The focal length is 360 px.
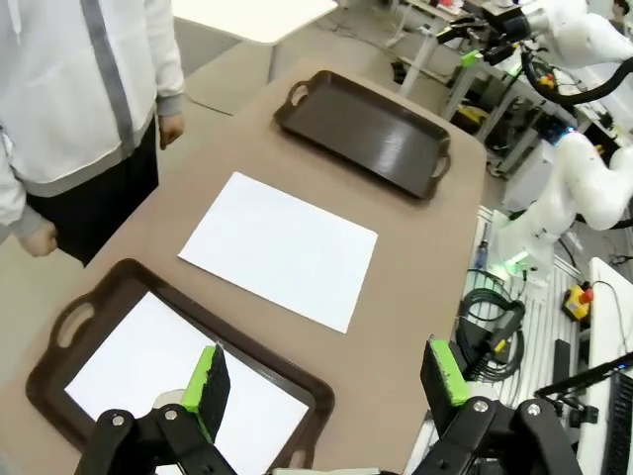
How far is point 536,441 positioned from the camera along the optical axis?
0.250 feet

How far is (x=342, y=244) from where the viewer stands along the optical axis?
651 millimetres

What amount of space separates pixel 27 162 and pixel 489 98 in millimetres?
3000

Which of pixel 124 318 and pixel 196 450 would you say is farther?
pixel 124 318

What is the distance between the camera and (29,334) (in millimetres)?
1179

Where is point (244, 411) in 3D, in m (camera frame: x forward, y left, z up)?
(0.464, 0.110, -0.227)

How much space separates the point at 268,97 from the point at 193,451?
2.825ft

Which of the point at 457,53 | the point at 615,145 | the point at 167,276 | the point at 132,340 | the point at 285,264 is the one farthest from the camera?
the point at 457,53

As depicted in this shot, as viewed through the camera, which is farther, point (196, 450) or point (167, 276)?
point (167, 276)

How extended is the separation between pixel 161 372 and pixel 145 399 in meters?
0.047

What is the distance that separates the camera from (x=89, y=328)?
45.6cm

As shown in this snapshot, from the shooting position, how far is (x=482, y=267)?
0.905m

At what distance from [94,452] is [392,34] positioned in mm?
4257

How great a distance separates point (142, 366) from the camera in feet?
1.491

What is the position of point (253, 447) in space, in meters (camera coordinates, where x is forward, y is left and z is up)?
(0.440, 0.096, -0.274)

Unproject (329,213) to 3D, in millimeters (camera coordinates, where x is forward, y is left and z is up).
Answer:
(680, -15, 74)

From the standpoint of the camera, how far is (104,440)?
77 millimetres

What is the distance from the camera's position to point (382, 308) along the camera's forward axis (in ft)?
1.992

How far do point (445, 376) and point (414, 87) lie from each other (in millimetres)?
3233

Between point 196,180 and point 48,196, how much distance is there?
11.16 inches

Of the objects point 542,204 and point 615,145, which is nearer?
point 542,204

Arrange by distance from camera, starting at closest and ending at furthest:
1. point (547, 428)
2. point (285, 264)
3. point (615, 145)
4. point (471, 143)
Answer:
point (547, 428), point (285, 264), point (471, 143), point (615, 145)

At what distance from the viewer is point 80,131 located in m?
0.451
